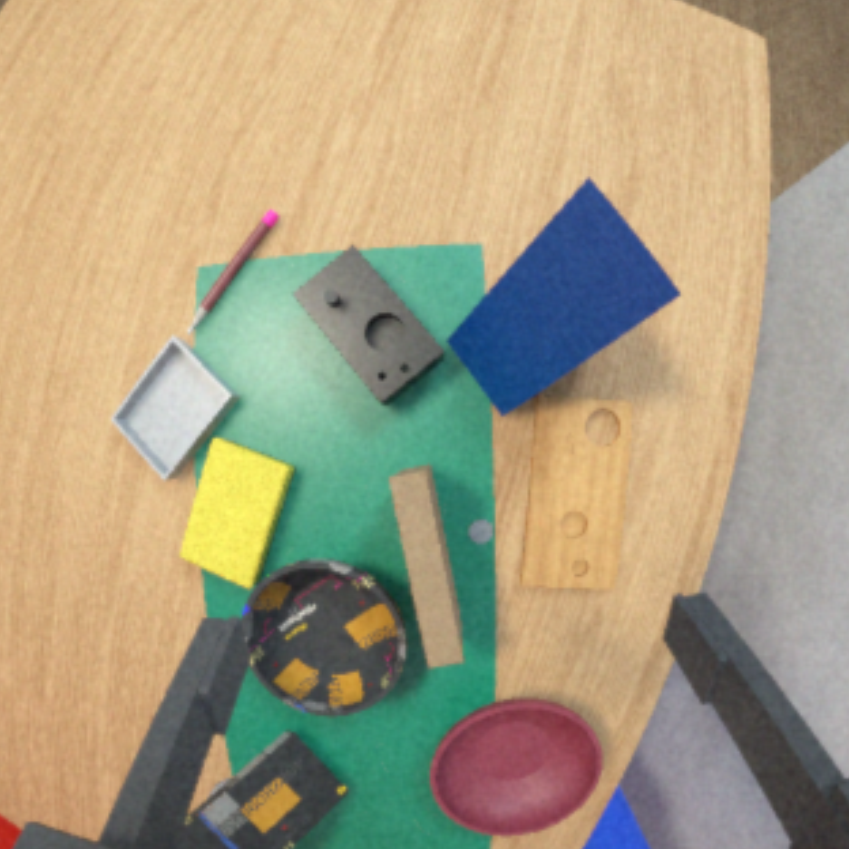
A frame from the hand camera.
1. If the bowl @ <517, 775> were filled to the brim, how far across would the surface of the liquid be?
134 millimetres.
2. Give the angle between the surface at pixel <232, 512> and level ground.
0 degrees.
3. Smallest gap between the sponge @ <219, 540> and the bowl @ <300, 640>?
14 millimetres.
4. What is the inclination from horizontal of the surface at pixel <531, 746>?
0 degrees.
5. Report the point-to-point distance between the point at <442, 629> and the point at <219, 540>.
197 millimetres.
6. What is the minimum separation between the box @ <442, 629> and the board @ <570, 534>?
52 millimetres.
